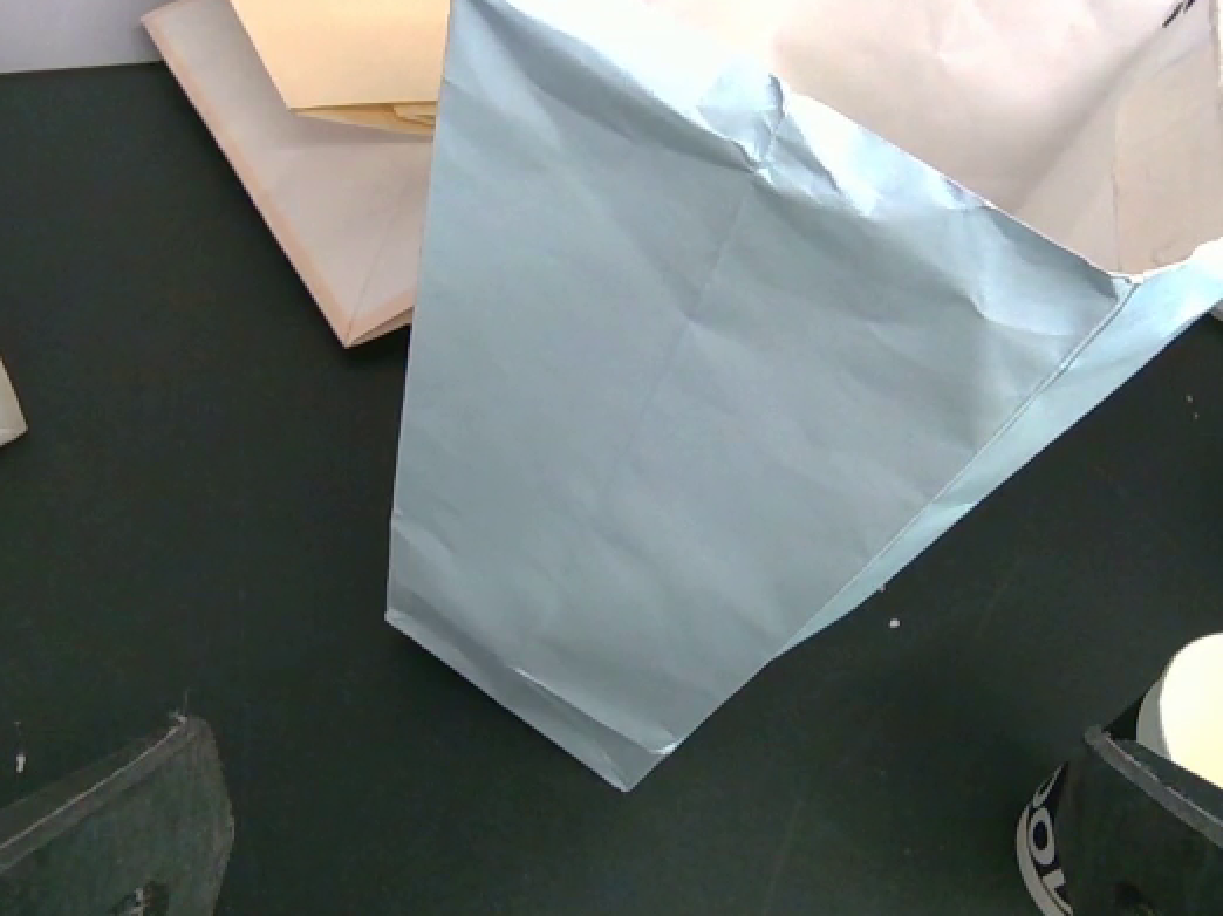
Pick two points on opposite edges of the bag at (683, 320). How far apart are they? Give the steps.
Actual size ≈ 14.0 cm
Edges: (420, 296), (1141, 364)
Size in pixels = √((1141 − 420)² + (364 − 296)²) = 724 px
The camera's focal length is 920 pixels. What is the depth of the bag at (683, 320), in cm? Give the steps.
Distance from the camera = focal length × actual size / size in pixels = 920 × 14.0 / 724 = 17.8 cm
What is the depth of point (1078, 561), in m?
0.451
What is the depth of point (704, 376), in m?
0.175
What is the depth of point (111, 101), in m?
0.509
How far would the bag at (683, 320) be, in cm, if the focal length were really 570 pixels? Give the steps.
Distance from the camera = focal length × actual size / size in pixels = 570 × 14.0 / 724 = 11.0 cm
